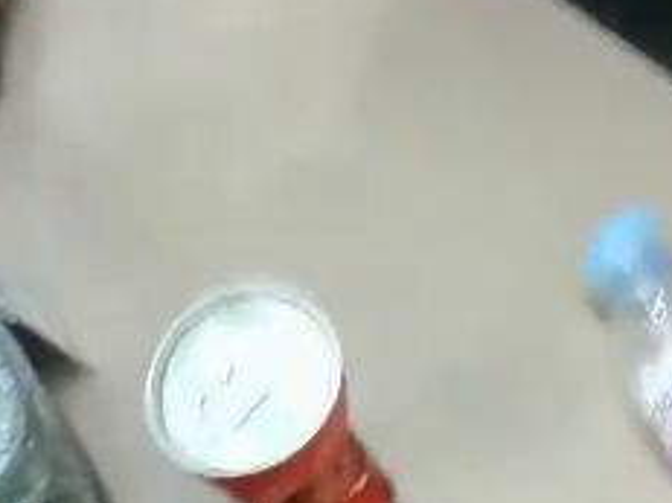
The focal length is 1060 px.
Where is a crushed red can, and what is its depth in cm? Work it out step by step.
Pixel: (242, 393)
Opposite edges: (178, 464), (348, 403)
Size in pixels = sqrt((348 - 178)^2 + (464 - 403)^2) = 181 px
Physical size: about 4.5 cm
Distance from the camera = focal length * physical size / size in pixels = 1060 * 4.5 / 181 = 26.4 cm
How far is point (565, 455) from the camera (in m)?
0.372
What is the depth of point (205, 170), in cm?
48.1
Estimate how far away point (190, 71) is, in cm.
52.3
